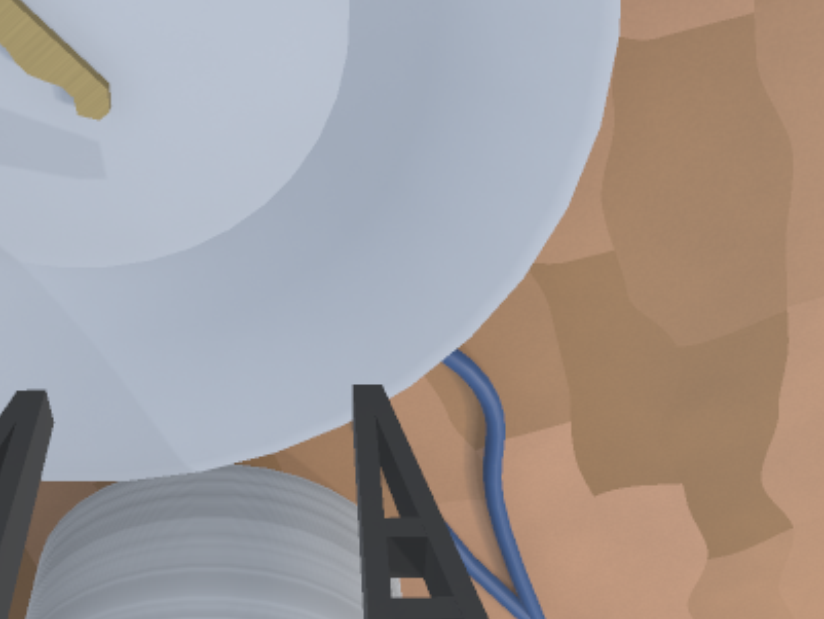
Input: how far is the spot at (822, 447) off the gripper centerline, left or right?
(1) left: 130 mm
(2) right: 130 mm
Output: (2)
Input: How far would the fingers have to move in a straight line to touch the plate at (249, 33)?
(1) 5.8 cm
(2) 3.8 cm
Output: (1)
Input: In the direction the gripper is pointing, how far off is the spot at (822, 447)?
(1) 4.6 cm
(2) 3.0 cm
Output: (1)
